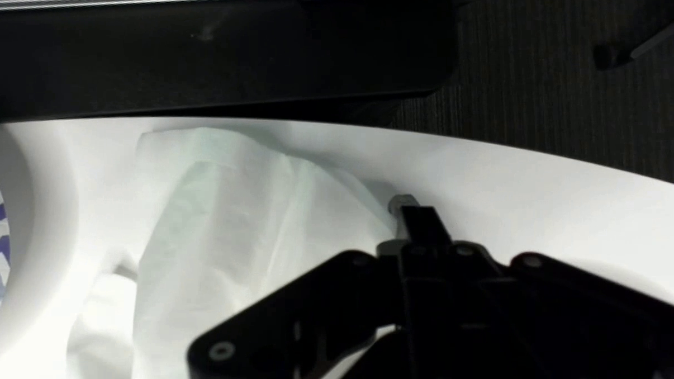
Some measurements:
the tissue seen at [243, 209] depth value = 8.1 inches
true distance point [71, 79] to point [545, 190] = 10.0 inches
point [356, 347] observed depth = 4.7 inches
